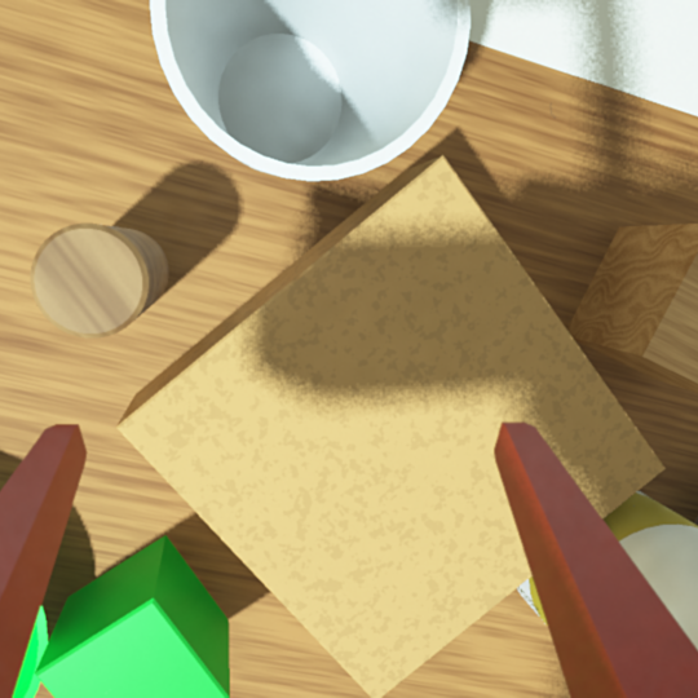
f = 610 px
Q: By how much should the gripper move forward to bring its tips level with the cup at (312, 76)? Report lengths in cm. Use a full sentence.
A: Along the gripper's pointing direction, the cup at (312, 76) lies ahead of the fingertips by 16.0 centimetres.
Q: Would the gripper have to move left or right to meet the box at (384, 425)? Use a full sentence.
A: To line up with the box at (384, 425), the gripper must shift right.
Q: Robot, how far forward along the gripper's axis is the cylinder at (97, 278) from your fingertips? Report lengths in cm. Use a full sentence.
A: For the fingertips to be even with the cylinder at (97, 278), the arm must advance 6.9 centimetres.
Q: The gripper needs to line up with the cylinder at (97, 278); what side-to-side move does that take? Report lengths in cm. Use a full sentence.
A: Compared with the fingertips, the cylinder at (97, 278) sits off to the side by 5.1 centimetres to the left.
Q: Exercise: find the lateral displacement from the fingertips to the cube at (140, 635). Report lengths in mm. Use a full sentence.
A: The side offset from the fingertips to the cube at (140, 635) works out to 49 millimetres to the left.
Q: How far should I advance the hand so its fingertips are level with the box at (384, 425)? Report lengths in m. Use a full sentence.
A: Looking down the gripper's axis, the fingertips are behind the box at (384, 425) by 0.072 metres.
